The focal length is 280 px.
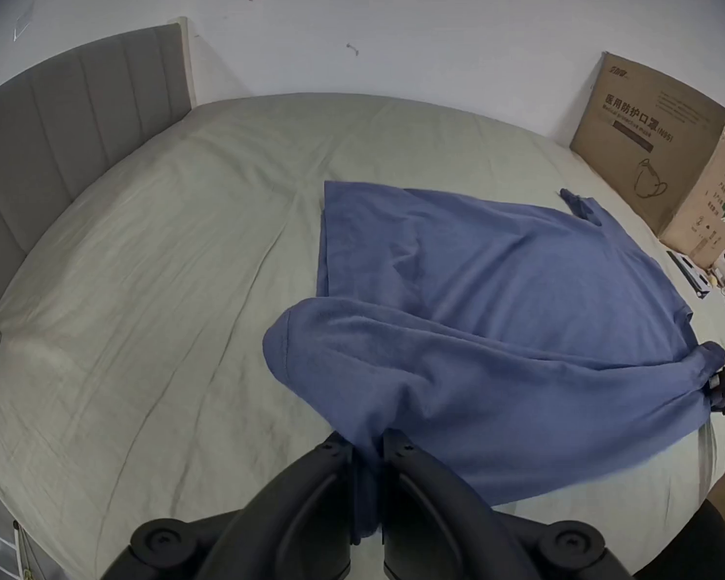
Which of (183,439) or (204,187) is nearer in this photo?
(183,439)

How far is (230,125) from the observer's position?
0.542m

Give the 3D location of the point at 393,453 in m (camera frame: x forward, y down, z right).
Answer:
(0.079, 0.053, 0.010)

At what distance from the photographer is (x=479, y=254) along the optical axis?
26.3cm

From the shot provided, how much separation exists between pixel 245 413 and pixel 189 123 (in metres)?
0.829

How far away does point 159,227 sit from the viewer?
28.5cm

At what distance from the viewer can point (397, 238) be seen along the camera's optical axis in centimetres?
26.9

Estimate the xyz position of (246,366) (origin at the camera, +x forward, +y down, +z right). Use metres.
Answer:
(0.187, 0.055, -0.085)

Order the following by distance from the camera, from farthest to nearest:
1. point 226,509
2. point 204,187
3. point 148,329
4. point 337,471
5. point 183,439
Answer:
point 204,187 > point 148,329 > point 183,439 > point 226,509 > point 337,471

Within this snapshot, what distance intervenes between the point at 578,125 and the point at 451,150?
0.887 meters

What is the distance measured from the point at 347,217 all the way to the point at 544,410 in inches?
10.04

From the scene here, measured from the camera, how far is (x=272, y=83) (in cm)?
78.8

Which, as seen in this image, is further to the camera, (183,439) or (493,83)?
(493,83)

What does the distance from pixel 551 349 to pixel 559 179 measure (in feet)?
1.771

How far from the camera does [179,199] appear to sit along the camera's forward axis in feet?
1.073

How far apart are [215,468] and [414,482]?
0.477 ft

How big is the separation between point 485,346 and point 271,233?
0.231 metres

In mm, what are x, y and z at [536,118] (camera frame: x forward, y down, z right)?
(819, -696, 672)

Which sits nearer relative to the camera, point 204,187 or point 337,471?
point 337,471

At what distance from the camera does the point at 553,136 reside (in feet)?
2.822

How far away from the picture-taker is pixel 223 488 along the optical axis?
13.0 cm

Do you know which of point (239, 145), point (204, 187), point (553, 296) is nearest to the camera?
point (553, 296)

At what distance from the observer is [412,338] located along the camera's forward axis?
0.601 ft
